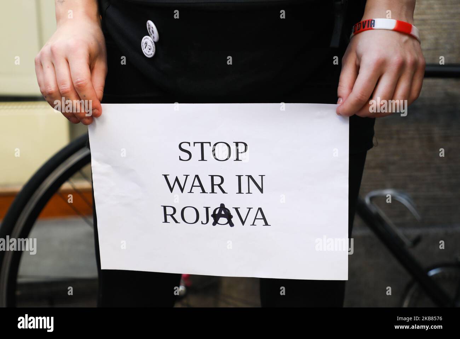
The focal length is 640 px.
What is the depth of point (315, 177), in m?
0.736
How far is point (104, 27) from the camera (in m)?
0.766
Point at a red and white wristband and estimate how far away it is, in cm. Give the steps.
Position in the image: (386, 26)
Edges: (354, 26), (418, 29)
Apparent span = √((418 − 354)² + (29 − 26)²) = 64 px
True span ≈ 6.7 cm
Distance from the camera = focal length × true span / apparent span = 640 × 6.7 / 64 = 67.0 cm
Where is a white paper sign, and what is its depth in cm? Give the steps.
Position in the image: (238, 177)
Edges: (93, 177), (346, 198)
Apparent span = √((346 − 93)² + (198 − 177)²) = 254 px
True span ≈ 29.9 cm
Distance from the camera = focal length × true span / apparent span = 640 × 29.9 / 254 = 75.3 cm
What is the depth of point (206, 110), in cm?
73.1
